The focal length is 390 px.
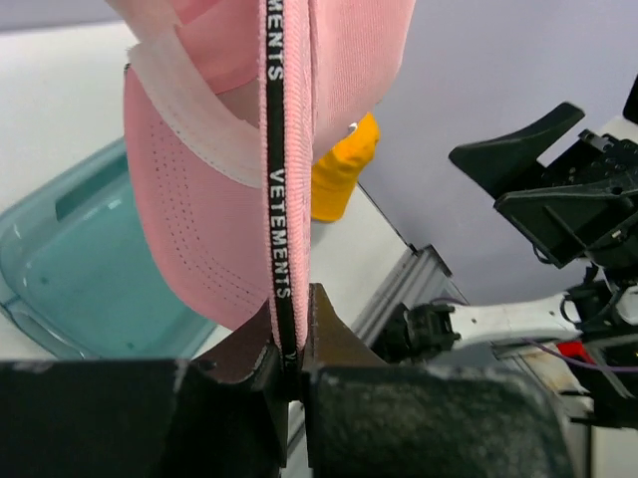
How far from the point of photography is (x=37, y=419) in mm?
30

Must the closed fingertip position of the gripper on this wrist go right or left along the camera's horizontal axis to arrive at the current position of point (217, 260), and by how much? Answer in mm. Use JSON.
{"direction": "left", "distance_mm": 45}

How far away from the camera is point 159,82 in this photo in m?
0.164

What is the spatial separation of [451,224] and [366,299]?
0.291 m

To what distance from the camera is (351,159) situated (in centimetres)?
56.0

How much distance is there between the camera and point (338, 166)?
55.2cm

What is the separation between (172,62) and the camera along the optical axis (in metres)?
0.161

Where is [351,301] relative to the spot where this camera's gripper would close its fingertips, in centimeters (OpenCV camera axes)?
(7.0, 9.2, 59.5)

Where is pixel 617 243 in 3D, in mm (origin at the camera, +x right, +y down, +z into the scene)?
(263, 0, 338)

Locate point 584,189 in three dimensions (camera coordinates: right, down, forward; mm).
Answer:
(188, -38, 272)

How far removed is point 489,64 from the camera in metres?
0.694

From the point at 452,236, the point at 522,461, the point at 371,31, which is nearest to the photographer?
the point at 522,461

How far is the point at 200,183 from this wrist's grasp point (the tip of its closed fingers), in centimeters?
8.1

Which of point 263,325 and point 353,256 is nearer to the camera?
point 263,325

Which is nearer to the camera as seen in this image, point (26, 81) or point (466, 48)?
point (26, 81)

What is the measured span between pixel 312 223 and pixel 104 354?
42.9cm

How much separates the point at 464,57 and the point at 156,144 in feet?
2.268

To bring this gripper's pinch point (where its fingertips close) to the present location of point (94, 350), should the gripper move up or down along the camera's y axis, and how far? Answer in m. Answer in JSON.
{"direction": "down", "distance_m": 0.112}

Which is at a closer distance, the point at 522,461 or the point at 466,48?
the point at 522,461

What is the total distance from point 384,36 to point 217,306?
14.6 centimetres

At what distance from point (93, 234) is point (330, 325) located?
521mm

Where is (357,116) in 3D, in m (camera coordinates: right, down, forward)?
(0.018, -0.055, 0.170)

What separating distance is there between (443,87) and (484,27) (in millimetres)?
120

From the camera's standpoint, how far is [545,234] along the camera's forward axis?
0.291 meters

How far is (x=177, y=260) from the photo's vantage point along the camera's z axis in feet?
0.670

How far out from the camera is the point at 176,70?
0.534ft

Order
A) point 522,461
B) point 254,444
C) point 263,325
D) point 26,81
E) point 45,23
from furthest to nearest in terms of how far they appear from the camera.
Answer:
point 45,23 > point 26,81 > point 263,325 > point 254,444 > point 522,461
